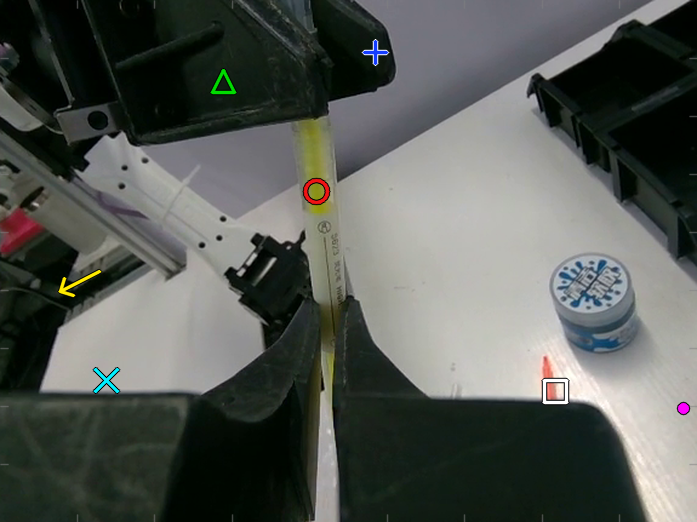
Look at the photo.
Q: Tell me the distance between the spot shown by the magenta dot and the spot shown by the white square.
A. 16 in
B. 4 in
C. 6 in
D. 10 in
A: B.
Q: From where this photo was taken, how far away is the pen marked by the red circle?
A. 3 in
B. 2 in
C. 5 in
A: C.
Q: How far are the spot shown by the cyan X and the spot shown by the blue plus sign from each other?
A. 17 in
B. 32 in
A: B.
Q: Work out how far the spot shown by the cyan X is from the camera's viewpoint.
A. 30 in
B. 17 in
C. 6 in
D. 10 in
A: A.
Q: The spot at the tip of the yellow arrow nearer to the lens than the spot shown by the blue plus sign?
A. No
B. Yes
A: A.
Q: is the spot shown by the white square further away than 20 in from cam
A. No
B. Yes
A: A.
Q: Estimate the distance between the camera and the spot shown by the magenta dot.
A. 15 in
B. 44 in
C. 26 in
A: A.
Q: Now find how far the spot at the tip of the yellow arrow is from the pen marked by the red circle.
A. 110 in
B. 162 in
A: A.
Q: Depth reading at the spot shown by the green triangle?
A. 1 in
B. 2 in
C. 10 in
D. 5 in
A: D.
